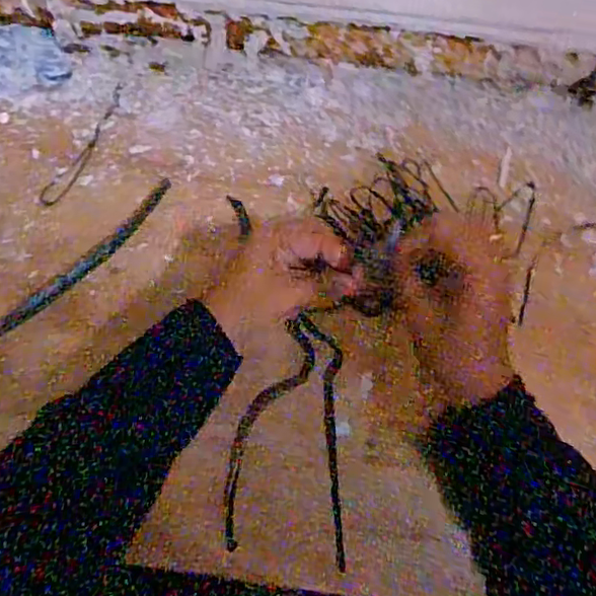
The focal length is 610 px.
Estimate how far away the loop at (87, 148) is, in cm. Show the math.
Edge pixels: (122, 87), (40, 204)
Physical size ≈ 12.6 cm
Apparent size = √((122 - 40)² + (204 - 87)²) = 143 px
Depth = focal length · physical size / apparent size = 610 · 12.6 / 143 = 53.7 cm
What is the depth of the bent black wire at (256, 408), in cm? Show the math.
Edge pixels: (334, 339), (336, 567)
Physical size ≈ 16.4 cm
Apparent size = √((336 - 334)² + (567 - 339)²) = 228 px
Depth = focal length · physical size / apparent size = 610 · 16.4 / 228 = 43.9 cm
